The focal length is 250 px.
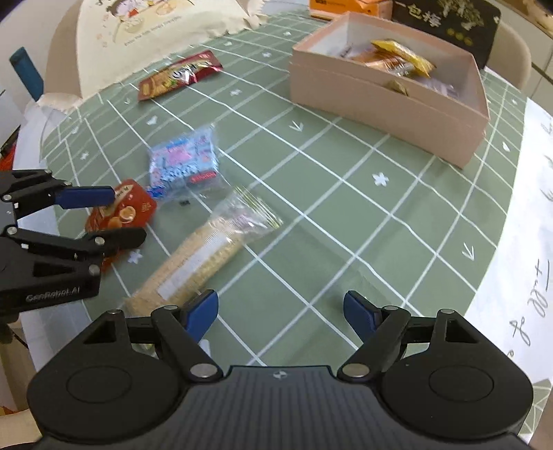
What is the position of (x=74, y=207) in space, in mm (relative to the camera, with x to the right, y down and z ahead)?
(-164, -20, 158)

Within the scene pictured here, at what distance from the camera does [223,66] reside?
1.031ft

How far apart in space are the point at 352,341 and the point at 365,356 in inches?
3.92

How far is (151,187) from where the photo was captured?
202 millimetres

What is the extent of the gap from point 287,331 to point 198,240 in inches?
3.35

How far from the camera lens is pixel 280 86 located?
27.8 cm

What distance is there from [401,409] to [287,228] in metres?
0.160

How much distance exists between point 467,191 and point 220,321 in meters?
0.245

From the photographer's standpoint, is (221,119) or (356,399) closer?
(356,399)

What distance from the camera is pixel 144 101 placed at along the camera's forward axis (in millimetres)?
297

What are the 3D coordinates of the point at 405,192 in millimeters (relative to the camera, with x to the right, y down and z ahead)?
(108, -35, 201)

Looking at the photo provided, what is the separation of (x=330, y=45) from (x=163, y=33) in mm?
324

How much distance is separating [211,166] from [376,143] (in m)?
0.155

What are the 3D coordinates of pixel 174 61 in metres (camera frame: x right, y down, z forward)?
(-0.183, -0.299, 0.349)

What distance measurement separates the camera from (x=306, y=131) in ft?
0.785

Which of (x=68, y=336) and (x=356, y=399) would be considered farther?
(x=68, y=336)

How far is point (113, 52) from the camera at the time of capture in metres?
0.319

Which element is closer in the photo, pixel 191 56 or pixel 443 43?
pixel 443 43

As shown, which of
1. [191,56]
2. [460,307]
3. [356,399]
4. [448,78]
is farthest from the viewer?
[191,56]

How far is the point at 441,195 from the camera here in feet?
0.648

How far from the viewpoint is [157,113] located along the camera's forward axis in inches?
10.91

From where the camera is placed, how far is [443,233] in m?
0.182

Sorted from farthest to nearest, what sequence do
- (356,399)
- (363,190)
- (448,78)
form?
(448,78)
(363,190)
(356,399)
